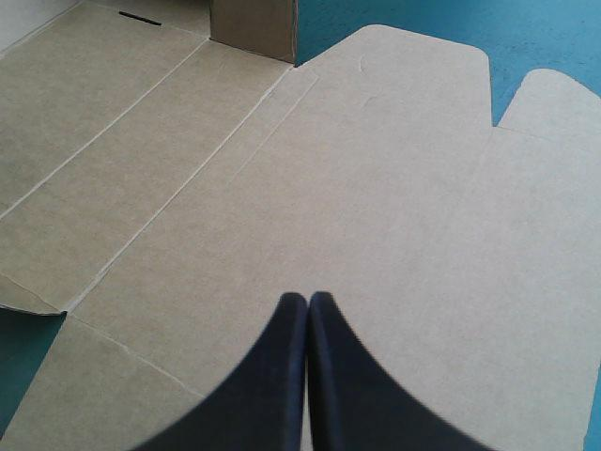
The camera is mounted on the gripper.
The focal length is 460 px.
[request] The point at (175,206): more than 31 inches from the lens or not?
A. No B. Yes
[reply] A.
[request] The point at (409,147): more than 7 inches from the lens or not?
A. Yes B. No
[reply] A.
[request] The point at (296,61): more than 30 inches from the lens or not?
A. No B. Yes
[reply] A.
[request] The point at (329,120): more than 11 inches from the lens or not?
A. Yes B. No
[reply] A.
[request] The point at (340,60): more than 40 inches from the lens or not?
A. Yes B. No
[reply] B.
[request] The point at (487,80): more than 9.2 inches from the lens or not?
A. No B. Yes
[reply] B.
